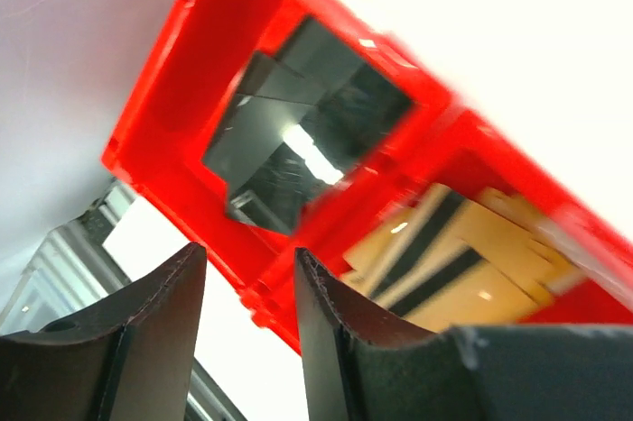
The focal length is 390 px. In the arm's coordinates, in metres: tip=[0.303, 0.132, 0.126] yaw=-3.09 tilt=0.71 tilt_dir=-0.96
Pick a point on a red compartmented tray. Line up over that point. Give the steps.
Red compartmented tray: at (227, 23)
Going straight down, the gripper lands at: (326, 190)
Error right in the picture: about -0.047 m
Error up in the picture: about 0.093 m
Picture right, in the arm's axes = (cos(yaw), sin(yaw)) = (cos(-3.09), sin(-3.09)) = (-0.999, -0.052)
Picture up, in the arm's axes = (-sin(yaw), cos(yaw)) = (0.052, -0.999)
Move = error right * picture right + error up * picture up = -0.047 * (-0.999, -0.052) + 0.093 * (0.052, -0.999) = (0.052, -0.090) m
Goal = tip + move = (0.303, 0.132) + (0.052, -0.090) = (0.355, 0.042) m
Distance to move = sqrt(0.052^2 + (-0.090)^2) = 0.104 m
Lined up already (within 0.02 m)? 0.104 >= 0.02, so no
